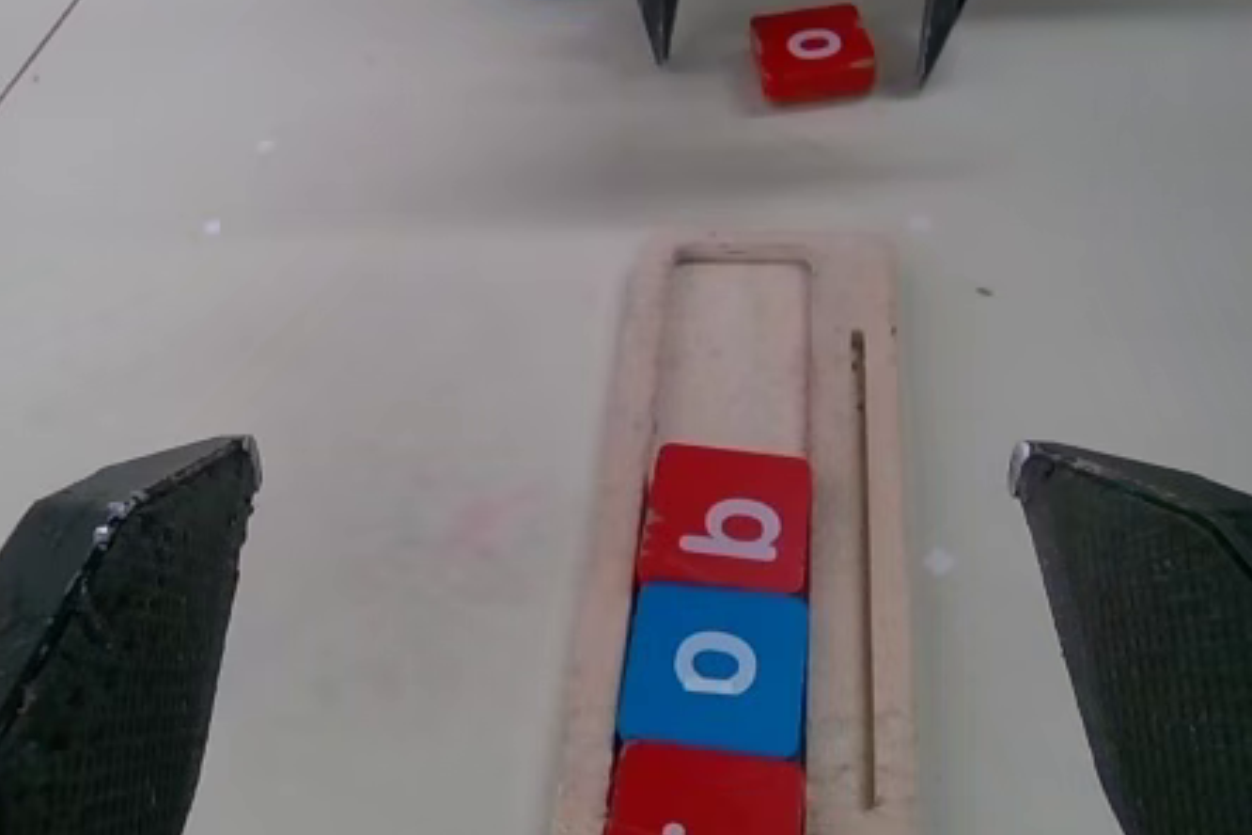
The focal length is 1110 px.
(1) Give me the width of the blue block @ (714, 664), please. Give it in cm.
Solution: Somewhere near 3.1 centimetres.
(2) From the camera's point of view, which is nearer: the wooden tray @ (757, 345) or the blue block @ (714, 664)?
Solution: That's the blue block.
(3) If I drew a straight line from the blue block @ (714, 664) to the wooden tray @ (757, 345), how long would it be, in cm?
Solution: ~7.9 centimetres
